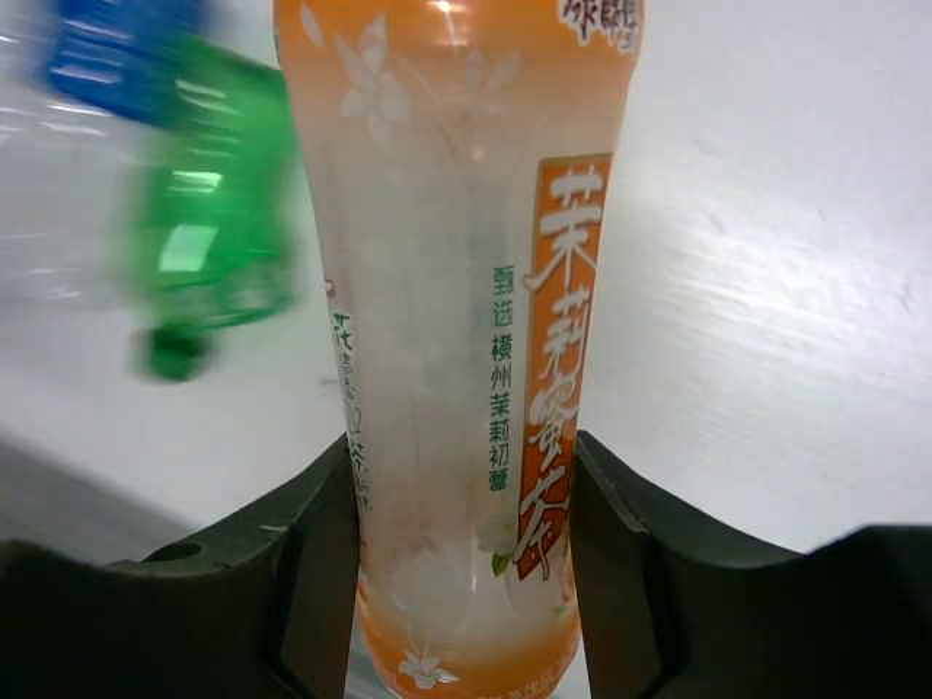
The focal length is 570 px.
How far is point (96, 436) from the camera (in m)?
0.34
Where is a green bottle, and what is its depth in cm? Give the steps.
Pixel: (211, 248)
Opposite edges: (210, 333), (216, 48)
Size in the image = sqrt((216 - 210)^2 + (333 - 48)^2) = 285 px
True size ≈ 12.2 cm
Distance from the camera = focal length * true size / size in the image = 570 * 12.2 / 285 = 24.4 cm
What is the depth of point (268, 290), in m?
0.27
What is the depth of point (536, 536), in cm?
11.3
